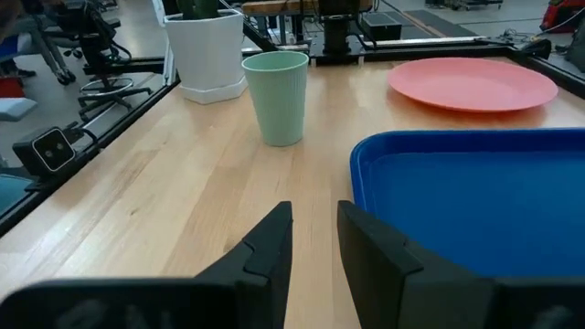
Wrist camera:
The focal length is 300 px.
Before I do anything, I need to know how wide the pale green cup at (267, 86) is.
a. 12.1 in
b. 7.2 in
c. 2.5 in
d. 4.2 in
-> c
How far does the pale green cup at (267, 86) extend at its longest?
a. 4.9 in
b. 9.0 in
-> a
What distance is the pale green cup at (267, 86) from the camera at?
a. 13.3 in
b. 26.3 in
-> a
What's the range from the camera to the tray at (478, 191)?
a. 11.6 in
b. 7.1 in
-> a
